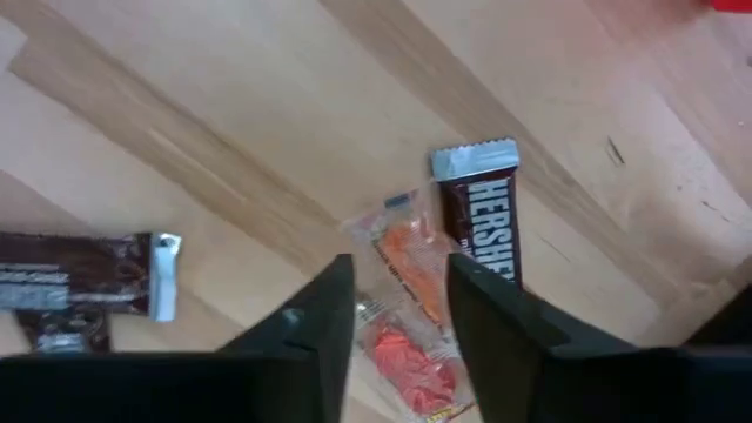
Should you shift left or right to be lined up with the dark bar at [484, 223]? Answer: right
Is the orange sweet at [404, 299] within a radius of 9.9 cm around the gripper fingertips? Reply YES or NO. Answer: YES
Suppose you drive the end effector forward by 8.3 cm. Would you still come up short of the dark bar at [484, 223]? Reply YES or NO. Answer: NO
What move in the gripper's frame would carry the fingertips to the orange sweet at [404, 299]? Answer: right 0.2 cm, down 3.3 cm and forward 3.7 cm
